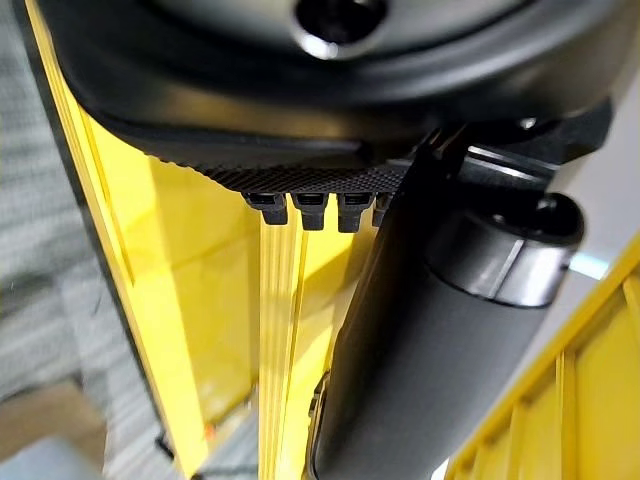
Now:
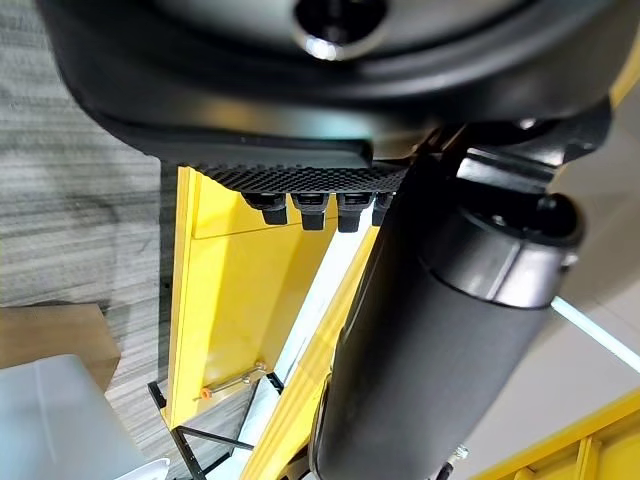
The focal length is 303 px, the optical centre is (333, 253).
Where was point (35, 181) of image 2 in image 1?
out of view
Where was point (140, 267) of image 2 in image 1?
[100, 327]
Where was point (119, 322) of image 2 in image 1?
[99, 390]
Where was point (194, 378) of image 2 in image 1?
[193, 419]
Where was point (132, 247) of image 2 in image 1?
[84, 311]
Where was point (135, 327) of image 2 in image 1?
[117, 389]
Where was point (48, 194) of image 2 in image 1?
out of view
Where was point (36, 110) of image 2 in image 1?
out of view
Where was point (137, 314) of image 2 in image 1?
[115, 376]
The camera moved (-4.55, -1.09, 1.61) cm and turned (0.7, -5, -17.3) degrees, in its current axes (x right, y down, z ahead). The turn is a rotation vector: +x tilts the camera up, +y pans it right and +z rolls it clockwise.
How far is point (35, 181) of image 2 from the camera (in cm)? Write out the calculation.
Same point in image 1: out of view, so can't triangulate
Estimated depth ≈ 63.1 cm
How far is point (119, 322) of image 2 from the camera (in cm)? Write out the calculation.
Same point in image 1: (99, 390)
Lens distortion: small
Without the rotation = (99, 390) rotated by (-0.7, 5, 17.3) degrees = (110, 318)
Parallax in x = 110 − 119 = -9 px, too small to triangulate
Estimated depth ≈ 102.9 cm
